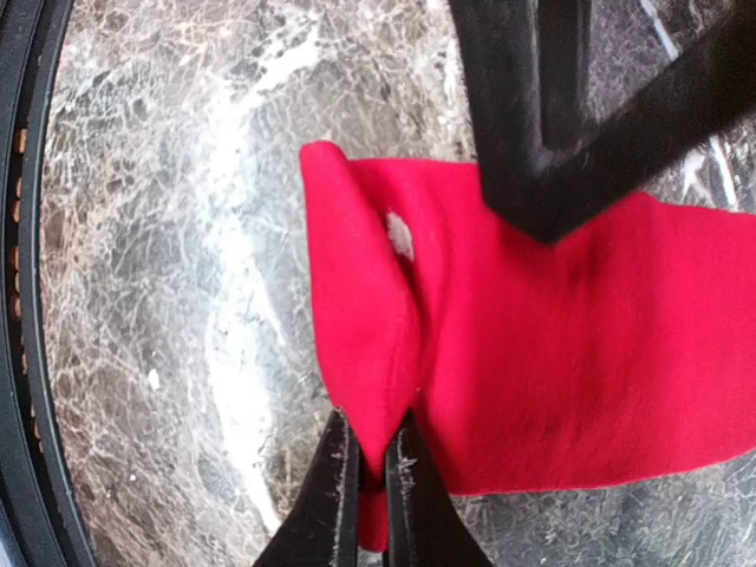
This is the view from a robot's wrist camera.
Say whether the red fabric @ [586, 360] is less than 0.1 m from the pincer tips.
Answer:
yes
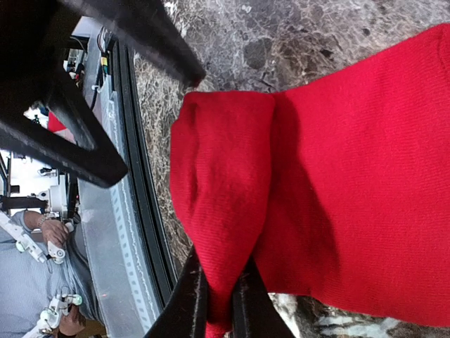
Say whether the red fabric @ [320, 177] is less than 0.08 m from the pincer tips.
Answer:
yes
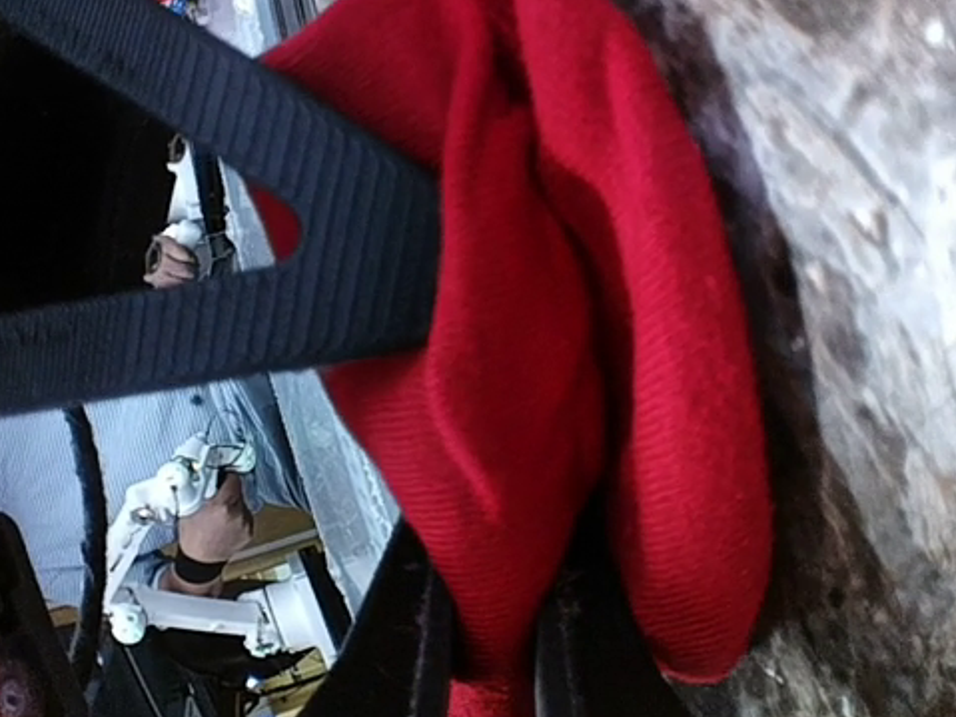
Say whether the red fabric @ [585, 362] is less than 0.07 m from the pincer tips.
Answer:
yes
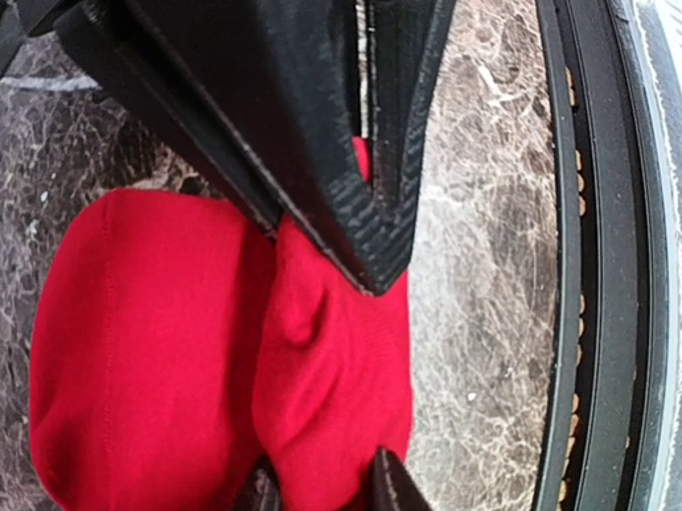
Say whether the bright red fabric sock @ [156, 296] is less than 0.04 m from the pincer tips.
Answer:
no
